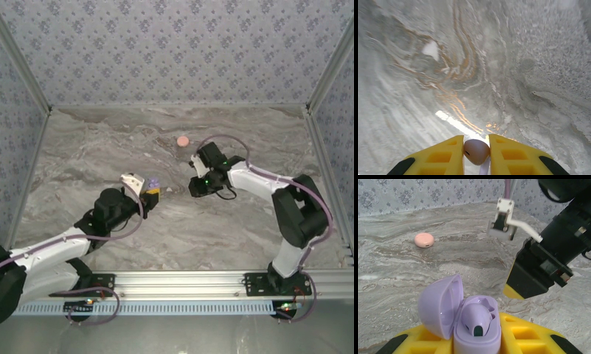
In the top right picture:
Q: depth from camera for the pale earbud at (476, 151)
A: Depth: 3.3 in.
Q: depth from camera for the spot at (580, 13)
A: Depth: 4.2 in.
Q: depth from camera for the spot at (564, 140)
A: Depth: 4.6 in.
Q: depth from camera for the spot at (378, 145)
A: Depth: 7.5 in.
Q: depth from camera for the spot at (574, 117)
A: Depth: 4.5 in.
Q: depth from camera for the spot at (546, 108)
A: Depth: 4.7 in.
